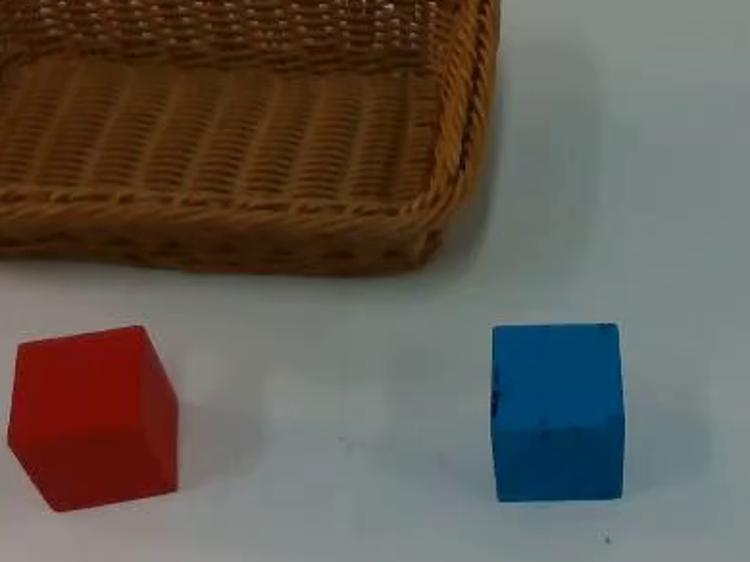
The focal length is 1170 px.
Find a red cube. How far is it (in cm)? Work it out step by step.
Location: (95, 405)
Endpoints: (79, 336), (105, 504)
Apparent size = √((105 − 79)² + (504 − 336)²) = 170 px
Actual size ≈ 6.6 cm
Distance from the camera = focal length × actual size ÷ apparent size = 1170 × 6.6 ÷ 170 = 45.4 cm
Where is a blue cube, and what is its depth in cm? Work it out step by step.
Location: (556, 385)
Endpoints: (555, 326), (559, 500)
Apparent size = √((559 − 555)² + (500 − 326)²) = 174 px
Actual size ≈ 6.8 cm
Distance from the camera = focal length × actual size ÷ apparent size = 1170 × 6.8 ÷ 174 = 45.7 cm
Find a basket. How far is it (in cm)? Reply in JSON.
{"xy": [150, 106], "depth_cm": 60.3}
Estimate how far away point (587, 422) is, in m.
0.42
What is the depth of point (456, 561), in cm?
44.3
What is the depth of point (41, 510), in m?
0.46
